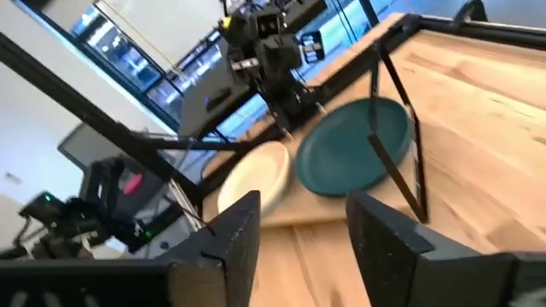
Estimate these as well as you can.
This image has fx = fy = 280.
1. Out of pixel (x=415, y=65) and pixel (x=186, y=120), which is closer in?
pixel (x=415, y=65)
2. So how far away from us is pixel (x=328, y=141) in this picture? A rough figure will do.
48 centimeters
3. Check: pixel (x=368, y=103) nearer than 30 centimeters to camera?
no
4. Distance of pixel (x=511, y=111) from camera < 20 centimeters?
no
5. Of pixel (x=206, y=133) and pixel (x=178, y=250), is the latter farther from the camera?
no
6. how far away is pixel (x=511, y=111) from pixel (x=368, y=103)
A rough figure will do.
20 centimeters
7. Between pixel (x=328, y=141) and pixel (x=178, y=250), what's the distance? A rough figure will do.
44 centimeters
